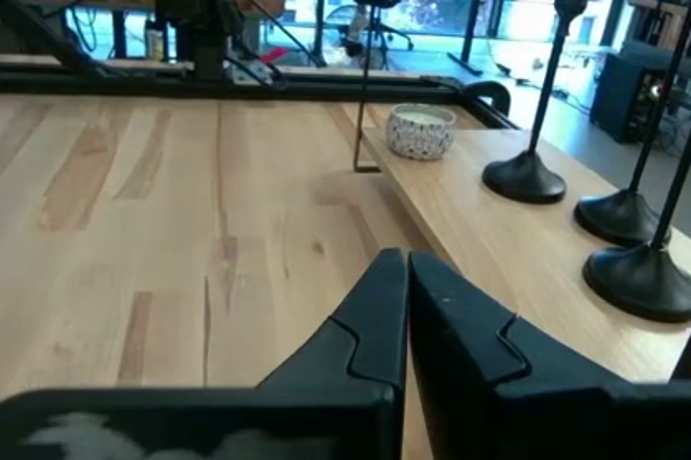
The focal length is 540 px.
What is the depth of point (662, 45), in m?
3.63
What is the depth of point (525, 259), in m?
0.34
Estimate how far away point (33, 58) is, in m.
0.73
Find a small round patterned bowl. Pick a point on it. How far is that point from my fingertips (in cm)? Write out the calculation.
Where the fingertips would meet: at (419, 281), depth ≈ 10.9 cm
Small round patterned bowl: at (419, 122), depth ≈ 50.5 cm
Ahead = object depth - fingertip depth = 50.5 - 10.9 = 39.6 cm
Right of the fingertips ≈ 3.8 cm
Down from the fingertips ≈ -8.1 cm
Total distance = sqrt(ahead^2 + right^2 + down^2) = sqrt(39.6^2 + 3.8^2 + (-8.1)^2) = 40.6 cm
